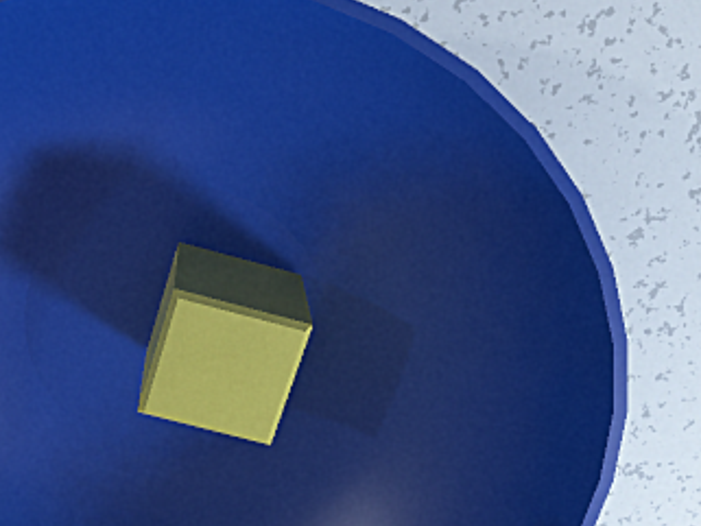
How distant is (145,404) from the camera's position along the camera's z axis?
216mm

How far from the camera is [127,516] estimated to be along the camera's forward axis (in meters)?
0.260

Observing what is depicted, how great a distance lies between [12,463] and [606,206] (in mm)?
173

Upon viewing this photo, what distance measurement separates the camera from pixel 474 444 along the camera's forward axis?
0.801 feet

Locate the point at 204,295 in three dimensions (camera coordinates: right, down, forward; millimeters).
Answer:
(-33, 7, 210)

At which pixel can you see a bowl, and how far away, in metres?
(31, 280), 0.235 metres

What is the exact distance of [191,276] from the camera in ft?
0.714

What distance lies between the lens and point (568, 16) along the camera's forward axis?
9.20 inches

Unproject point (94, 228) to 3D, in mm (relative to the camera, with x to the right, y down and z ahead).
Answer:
(-65, -9, 232)

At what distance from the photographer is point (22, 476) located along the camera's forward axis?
249 mm

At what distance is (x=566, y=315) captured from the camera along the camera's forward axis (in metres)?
0.214

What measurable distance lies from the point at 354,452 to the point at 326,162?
0.273 feet

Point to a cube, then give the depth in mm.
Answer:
(226, 343), 213 mm

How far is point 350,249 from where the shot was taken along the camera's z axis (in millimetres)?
242
